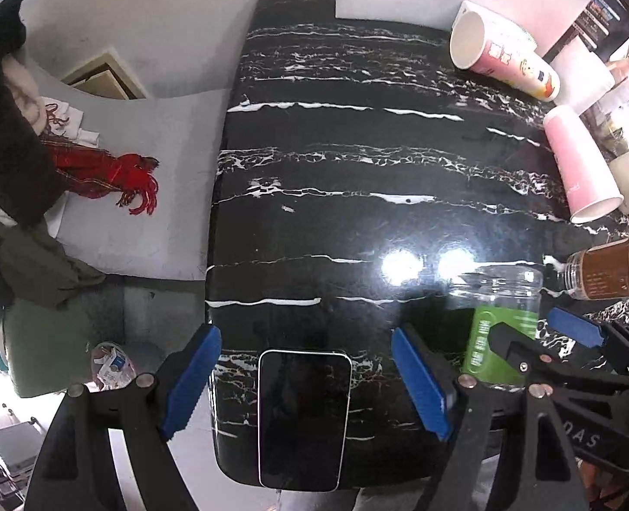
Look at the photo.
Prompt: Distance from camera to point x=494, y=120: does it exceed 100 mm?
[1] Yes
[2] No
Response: 1

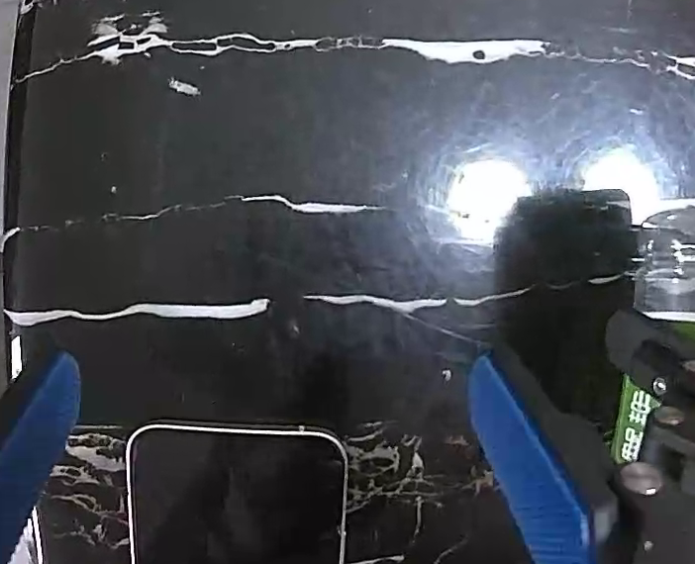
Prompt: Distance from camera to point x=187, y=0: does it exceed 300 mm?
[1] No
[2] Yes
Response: 1

